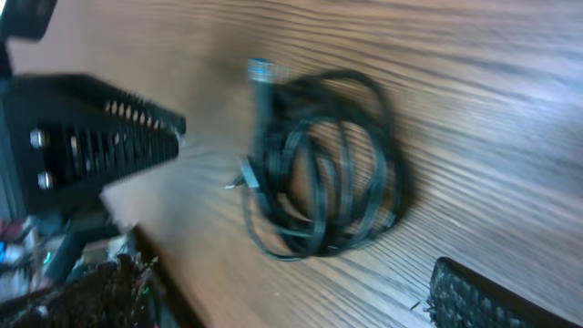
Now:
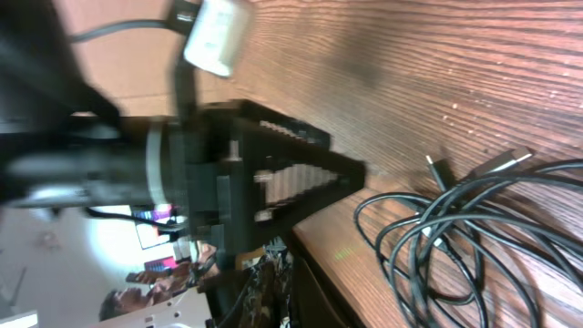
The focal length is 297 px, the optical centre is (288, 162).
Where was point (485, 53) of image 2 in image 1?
[320, 51]
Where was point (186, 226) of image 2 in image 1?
moved
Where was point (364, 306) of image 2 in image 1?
[216, 315]
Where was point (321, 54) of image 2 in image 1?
[194, 51]
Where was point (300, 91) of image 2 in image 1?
[172, 88]
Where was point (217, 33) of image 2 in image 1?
out of view
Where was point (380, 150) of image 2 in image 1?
[239, 143]
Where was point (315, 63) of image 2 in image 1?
[189, 59]
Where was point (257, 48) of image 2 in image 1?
[134, 44]
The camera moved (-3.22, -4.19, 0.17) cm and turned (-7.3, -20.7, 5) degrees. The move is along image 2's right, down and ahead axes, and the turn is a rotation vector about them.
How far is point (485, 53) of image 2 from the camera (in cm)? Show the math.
Same point in image 1: (320, 51)
Lens distortion: small
With the camera's turn undone = (320, 51) rotated by (7.3, 20.7, -5) degrees = (430, -19)
Parallax in y = -19 − 53 = -72 px
Pixels from centre = -19 − 162 = -181 px
Depth = (focal length × move down − pixels from centre × move ahead) / parallax = (297 × (-4.19) − (-181) × 0.17) / (-72) = (-1244.43 − (-30.77)) / (-72) = -1213.66 / (-72) = 16.9 cm
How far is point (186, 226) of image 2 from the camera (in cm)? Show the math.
Same point in image 1: it moved, so can't triangulate
Depth ≈ 15.2 cm
